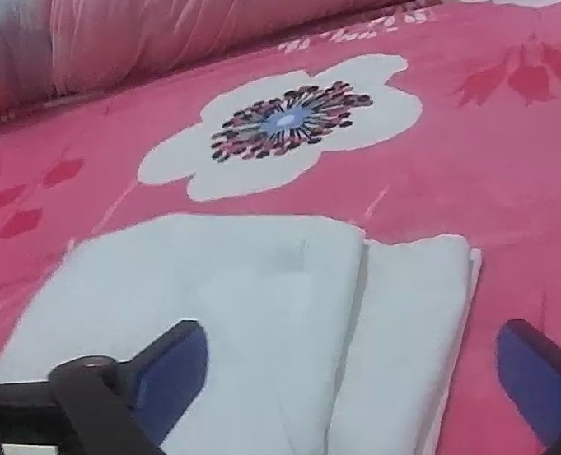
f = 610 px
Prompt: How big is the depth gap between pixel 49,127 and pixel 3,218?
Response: 18 cm

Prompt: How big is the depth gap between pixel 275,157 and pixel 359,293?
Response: 20 cm

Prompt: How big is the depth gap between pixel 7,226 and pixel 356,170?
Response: 9 cm

